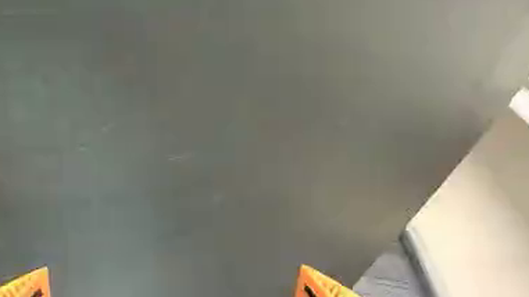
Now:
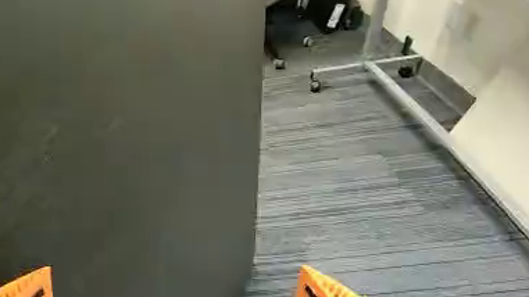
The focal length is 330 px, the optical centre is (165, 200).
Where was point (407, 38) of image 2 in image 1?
hidden
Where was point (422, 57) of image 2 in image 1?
hidden
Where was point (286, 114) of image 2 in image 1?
hidden
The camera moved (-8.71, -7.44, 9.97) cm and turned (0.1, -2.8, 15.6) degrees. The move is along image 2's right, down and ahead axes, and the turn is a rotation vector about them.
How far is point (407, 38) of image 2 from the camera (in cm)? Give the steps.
In image 1: hidden, so can't triangulate
Estimated depth ≈ 182.4 cm
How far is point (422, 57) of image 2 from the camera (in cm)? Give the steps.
In image 1: hidden, so can't triangulate
Estimated depth ≈ 172.9 cm
